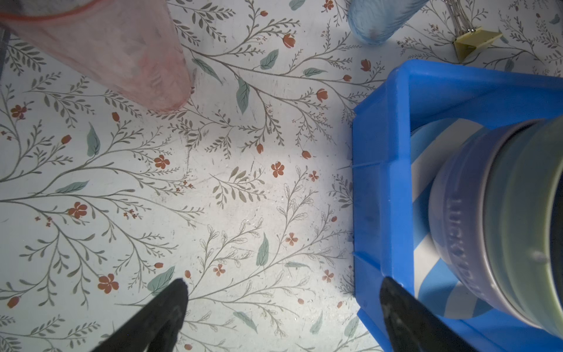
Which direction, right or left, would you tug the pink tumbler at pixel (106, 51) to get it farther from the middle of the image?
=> left
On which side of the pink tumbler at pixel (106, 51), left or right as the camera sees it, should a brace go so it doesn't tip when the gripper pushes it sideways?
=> left
